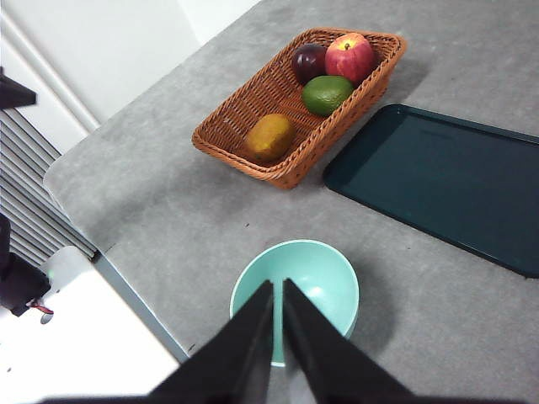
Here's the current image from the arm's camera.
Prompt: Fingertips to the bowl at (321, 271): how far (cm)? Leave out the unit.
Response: 26.4

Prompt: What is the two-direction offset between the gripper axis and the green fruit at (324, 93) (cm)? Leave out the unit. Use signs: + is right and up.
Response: (6.5, 2.3)

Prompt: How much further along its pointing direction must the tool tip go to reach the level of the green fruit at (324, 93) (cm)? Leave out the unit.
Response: 42.5

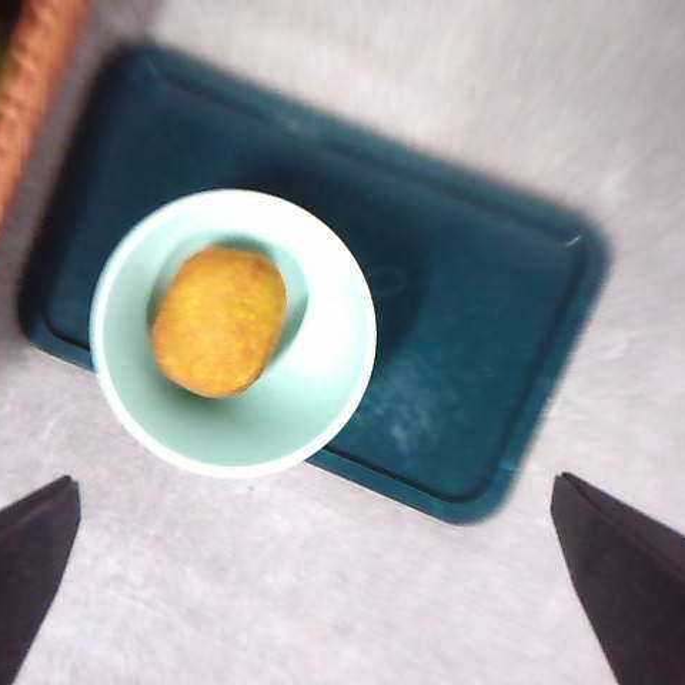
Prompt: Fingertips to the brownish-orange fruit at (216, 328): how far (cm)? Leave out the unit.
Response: 16.7

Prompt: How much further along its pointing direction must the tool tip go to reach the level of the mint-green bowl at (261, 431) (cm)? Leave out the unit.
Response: 15.5

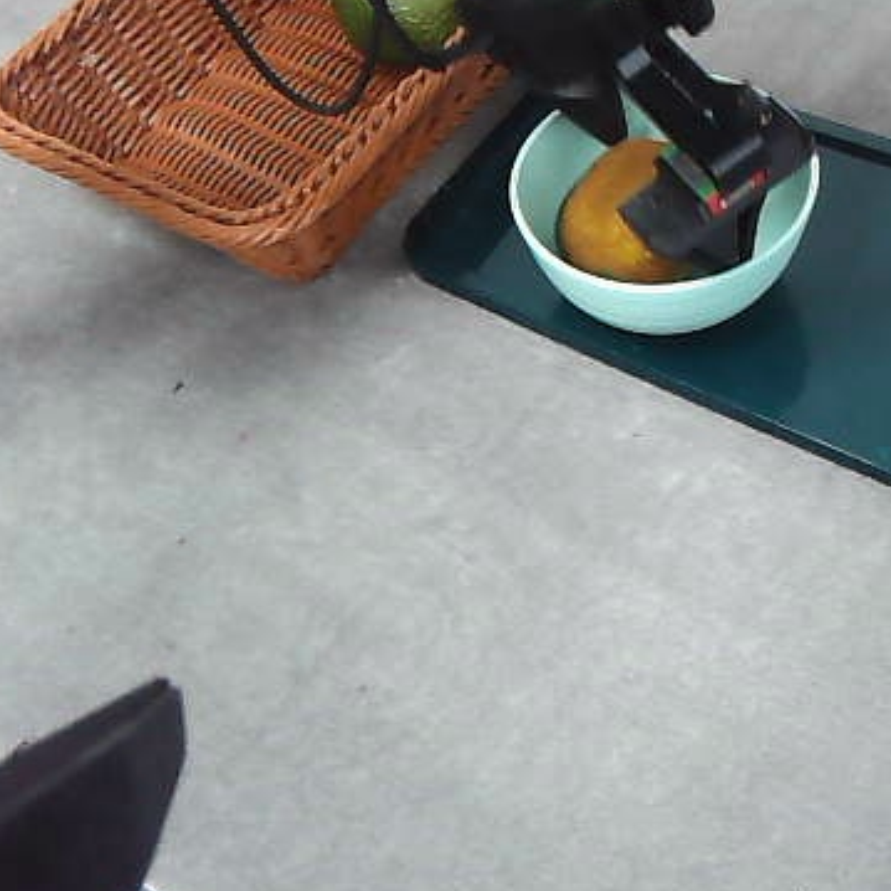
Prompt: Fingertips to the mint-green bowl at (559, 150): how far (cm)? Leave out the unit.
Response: 36.5

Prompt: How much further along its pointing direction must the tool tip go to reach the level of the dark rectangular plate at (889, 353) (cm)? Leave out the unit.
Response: 32.1

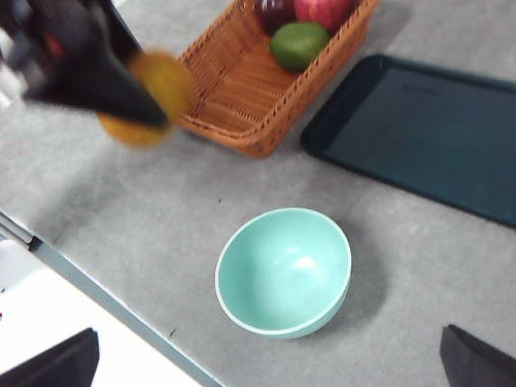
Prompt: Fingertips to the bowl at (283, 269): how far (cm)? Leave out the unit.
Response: 32.3

